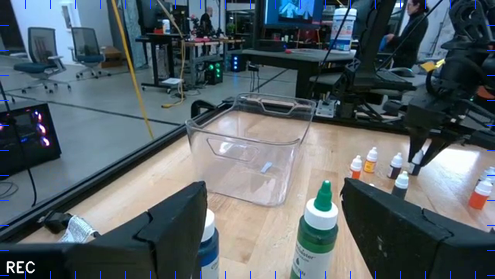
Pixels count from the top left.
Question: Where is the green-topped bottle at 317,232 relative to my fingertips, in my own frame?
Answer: Go 0.047 metres right, 0.088 metres down and 0.076 metres forward.

